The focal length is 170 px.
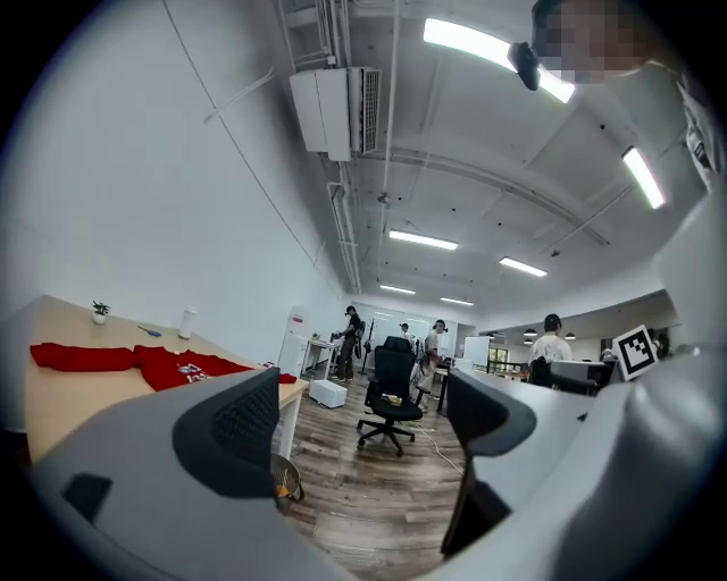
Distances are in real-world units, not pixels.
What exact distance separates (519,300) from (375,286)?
5.458m

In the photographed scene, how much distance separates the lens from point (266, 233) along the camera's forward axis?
5.305 ft

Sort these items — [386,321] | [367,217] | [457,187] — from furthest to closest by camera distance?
[386,321]
[367,217]
[457,187]

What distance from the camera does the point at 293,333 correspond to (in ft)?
8.099

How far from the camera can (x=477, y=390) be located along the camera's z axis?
76 mm

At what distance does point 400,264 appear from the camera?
568.9 cm

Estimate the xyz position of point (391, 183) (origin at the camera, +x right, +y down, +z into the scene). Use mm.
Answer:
(436, -1847, 2685)

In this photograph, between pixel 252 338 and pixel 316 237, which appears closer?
pixel 252 338

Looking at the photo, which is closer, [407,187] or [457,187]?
[457,187]

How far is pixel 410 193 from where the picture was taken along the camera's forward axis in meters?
2.794

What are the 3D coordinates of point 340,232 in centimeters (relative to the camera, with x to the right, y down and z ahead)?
(-46.2, -102.3, 294.8)

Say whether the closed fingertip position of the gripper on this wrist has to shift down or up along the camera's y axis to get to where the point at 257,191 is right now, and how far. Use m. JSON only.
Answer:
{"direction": "up", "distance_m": 0.971}

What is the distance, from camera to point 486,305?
5.364 metres

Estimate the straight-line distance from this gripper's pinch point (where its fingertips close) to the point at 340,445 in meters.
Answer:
1.826

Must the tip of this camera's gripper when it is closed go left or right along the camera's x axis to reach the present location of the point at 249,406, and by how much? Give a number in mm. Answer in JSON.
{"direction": "left", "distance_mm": 70}

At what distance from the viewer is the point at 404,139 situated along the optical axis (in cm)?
170.8

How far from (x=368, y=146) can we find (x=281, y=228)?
53.41 inches

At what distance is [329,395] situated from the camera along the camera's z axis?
2.084m

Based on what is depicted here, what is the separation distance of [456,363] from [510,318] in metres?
4.347

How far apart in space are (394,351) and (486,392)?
2.058 meters

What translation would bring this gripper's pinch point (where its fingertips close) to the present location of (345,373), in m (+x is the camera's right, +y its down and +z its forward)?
(-0.474, 1.894, 3.577)

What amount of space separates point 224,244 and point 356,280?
4135 millimetres

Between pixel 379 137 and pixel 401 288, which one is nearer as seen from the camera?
pixel 379 137

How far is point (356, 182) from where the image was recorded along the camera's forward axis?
231.7cm

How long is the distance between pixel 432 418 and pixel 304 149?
4.307 meters

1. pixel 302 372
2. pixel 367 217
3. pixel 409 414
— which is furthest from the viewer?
pixel 367 217

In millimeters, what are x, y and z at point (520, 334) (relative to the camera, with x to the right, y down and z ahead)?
(5426, 1581, 4720)
